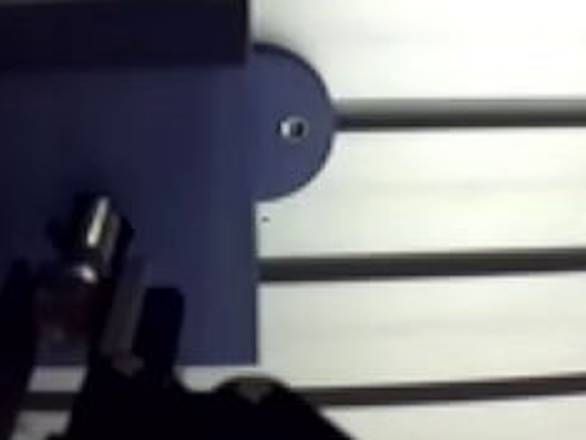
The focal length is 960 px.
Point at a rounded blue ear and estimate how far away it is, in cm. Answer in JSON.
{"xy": [294, 115], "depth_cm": 26.3}
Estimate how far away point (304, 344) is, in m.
0.307
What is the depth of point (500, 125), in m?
0.274
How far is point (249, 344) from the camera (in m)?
0.224
